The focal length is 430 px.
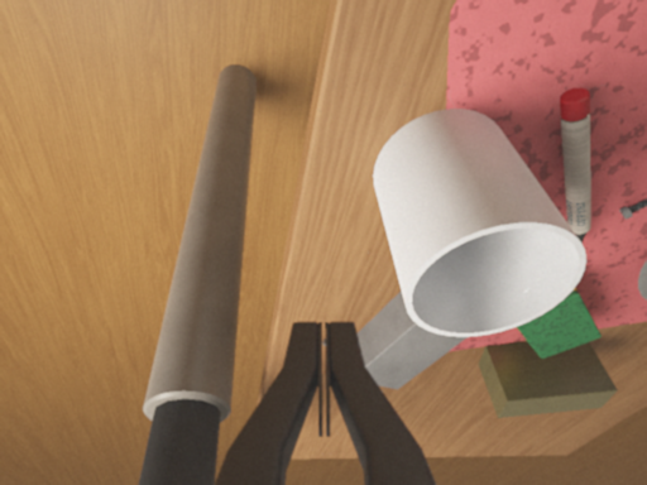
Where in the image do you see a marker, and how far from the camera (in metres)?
[576, 158], 0.259 metres

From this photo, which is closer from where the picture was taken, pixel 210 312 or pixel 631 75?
pixel 631 75

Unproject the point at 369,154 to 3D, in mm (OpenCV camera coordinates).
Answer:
(28, -54, 262)

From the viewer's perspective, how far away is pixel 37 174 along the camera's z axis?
1.145 m

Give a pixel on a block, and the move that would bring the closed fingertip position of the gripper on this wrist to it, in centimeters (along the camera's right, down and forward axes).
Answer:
(544,379), offset (21.1, 10.3, 27.7)

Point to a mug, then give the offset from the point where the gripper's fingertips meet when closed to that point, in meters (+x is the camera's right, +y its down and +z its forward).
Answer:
(458, 201), offset (0.061, -0.046, 0.062)

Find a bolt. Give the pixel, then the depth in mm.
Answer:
[632, 209], 305 mm

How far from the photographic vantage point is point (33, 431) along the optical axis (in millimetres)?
2247

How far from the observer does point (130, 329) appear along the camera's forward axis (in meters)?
1.670

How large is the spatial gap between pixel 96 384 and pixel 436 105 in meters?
2.164

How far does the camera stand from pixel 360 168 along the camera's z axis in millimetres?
269

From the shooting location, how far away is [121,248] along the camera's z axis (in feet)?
4.460

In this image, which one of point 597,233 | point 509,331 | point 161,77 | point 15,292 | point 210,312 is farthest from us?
point 15,292

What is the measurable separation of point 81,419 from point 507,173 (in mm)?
2581

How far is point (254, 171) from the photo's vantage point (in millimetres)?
1189

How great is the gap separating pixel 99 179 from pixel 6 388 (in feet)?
4.521

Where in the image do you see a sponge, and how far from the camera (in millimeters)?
[561,327], 370 millimeters

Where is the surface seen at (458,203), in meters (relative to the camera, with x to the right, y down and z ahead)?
(0.061, -0.017, 0.192)

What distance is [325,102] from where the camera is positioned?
0.236m

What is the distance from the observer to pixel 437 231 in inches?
7.48

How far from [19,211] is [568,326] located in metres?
1.395

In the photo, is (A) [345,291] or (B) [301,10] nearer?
(A) [345,291]
